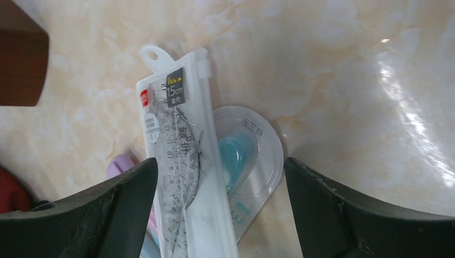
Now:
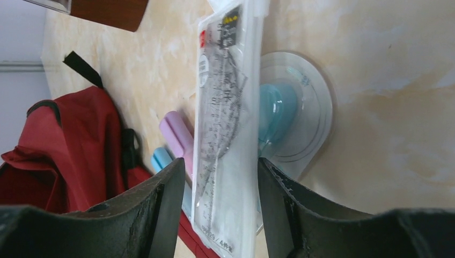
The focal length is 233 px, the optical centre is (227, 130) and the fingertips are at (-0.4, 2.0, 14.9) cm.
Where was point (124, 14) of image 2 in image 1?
[20, 93]
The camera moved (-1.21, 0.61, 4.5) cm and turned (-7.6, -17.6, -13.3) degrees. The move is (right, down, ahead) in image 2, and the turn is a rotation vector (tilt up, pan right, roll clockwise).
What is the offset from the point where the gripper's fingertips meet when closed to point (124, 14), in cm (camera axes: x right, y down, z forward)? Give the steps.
Same point in image 1: (20, 93)
Lens distortion: small
Corrected for the turn = (20, 93) rotated by (7.6, 17.6, 13.3) degrees = (132, 37)
Shift in y = 37 - 14 = 23 px
Pixels from centre = 37 - 130 = -93 px
Depth = (focal length × move down - pixels from centre × move ahead) / shift = (233 × 0.61 - (-93) × 4.5) / 23 = (142.13 - (-418.5)) / 23 = 560.63 / 23 = 24.4 cm
Right of the camera ≈ -10.9 cm
Down from the camera ≈ -12.3 cm
Offset = (right, down, depth) - fingertips = (-10.9, -12.3, 24.4) - (-0.4, 2.0, 14.9) = (-10.5, -14.3, 9.5) cm
Is that point where the fingertips would close? no
